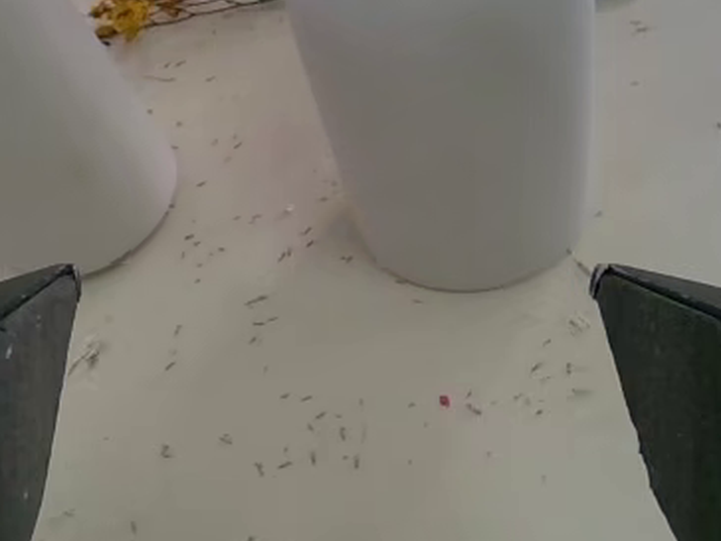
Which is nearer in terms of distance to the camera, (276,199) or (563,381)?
(563,381)

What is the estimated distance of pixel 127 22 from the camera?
1.099ft

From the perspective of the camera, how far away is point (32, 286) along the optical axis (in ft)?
0.29

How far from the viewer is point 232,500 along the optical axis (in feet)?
0.65

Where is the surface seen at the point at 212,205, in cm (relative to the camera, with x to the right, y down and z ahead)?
(-5.2, -2.3, 27.0)

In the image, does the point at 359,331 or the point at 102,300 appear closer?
the point at 359,331

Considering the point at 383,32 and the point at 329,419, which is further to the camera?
the point at 329,419

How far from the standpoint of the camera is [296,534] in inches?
7.43

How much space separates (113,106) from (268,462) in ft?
0.40

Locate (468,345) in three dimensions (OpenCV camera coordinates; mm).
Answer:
(28, 20, 214)

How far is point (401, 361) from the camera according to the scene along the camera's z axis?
0.21m

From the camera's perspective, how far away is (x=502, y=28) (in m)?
0.17

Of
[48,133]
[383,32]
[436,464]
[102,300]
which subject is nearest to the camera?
[383,32]

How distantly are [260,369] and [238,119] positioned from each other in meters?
0.12

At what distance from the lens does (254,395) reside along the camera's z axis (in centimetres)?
21.6

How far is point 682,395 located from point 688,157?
170mm

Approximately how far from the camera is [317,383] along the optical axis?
8.45 inches

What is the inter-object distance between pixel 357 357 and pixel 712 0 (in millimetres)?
185

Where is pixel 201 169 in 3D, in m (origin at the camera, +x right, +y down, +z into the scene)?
(-0.059, -0.037, 0.284)

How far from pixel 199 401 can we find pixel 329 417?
0.04 m

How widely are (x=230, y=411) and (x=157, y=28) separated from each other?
0.715 feet

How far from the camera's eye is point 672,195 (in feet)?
0.77

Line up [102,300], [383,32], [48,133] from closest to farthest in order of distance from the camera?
1. [383,32]
2. [48,133]
3. [102,300]
